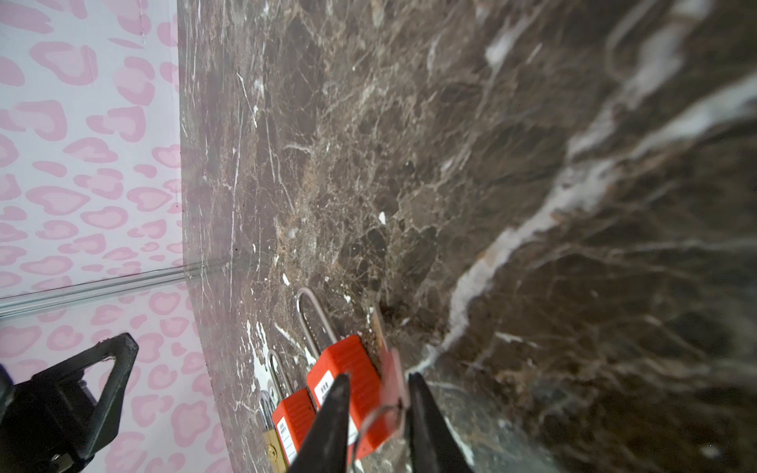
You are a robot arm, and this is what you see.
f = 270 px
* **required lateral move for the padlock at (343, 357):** Left
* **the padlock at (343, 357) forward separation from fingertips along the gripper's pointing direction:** 30 mm
